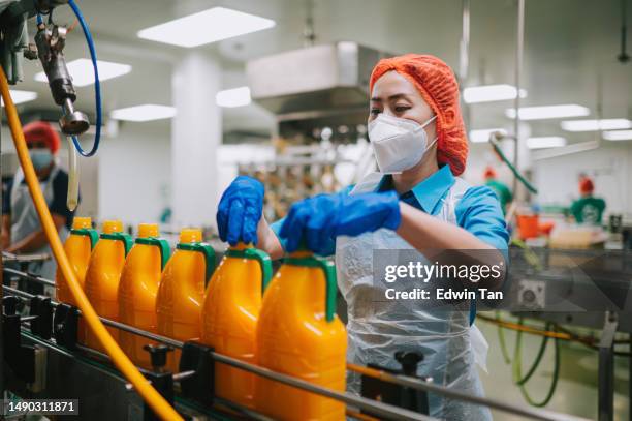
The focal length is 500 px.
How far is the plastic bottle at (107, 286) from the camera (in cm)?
98.3
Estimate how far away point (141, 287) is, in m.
0.91
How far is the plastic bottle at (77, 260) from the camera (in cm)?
109.2
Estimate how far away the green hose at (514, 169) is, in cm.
189.6
